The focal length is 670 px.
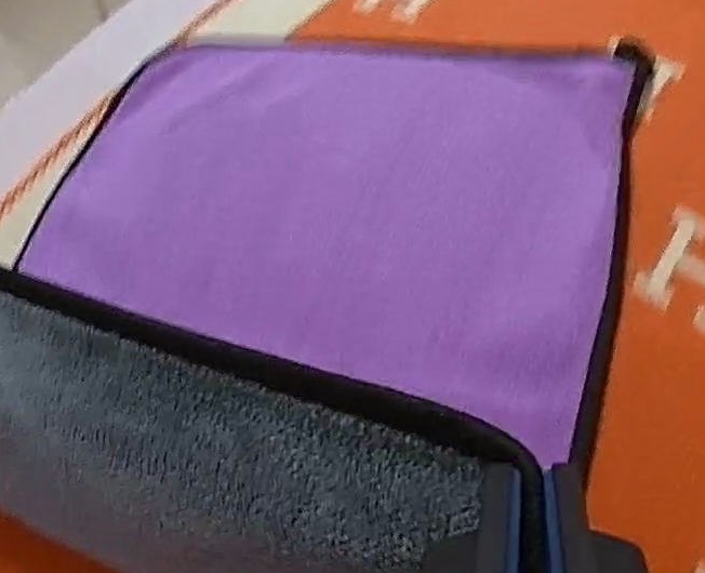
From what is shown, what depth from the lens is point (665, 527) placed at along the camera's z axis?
0.634 ft

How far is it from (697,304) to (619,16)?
0.191m

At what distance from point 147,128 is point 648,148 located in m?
0.262

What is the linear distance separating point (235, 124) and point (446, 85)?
4.31 inches

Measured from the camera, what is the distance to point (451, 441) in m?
0.142

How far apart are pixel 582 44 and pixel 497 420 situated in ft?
0.705

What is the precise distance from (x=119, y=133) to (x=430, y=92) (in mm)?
176

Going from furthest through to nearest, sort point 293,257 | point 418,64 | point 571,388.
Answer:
point 418,64
point 293,257
point 571,388

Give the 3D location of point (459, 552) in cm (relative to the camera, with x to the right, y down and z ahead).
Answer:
(1.5, 4.0, 9.3)

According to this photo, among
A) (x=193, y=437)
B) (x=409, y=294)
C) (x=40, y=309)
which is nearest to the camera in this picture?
(x=193, y=437)

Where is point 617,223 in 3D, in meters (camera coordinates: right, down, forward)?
(0.107, -0.026, 0.253)

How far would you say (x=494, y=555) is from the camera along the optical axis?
0.091 meters

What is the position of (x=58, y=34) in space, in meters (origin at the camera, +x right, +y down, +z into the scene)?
(-1.053, -0.838, 2.002)

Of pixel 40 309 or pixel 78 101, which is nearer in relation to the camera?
pixel 40 309

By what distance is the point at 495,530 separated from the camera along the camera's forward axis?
0.097m

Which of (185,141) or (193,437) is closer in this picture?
(193,437)

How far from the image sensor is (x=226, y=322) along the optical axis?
272mm

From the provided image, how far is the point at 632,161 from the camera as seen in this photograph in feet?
0.902

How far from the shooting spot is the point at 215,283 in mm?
284

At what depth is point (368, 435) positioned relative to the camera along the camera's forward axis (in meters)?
0.149

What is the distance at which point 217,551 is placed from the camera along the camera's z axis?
163 millimetres

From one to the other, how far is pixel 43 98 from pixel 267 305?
0.881 ft
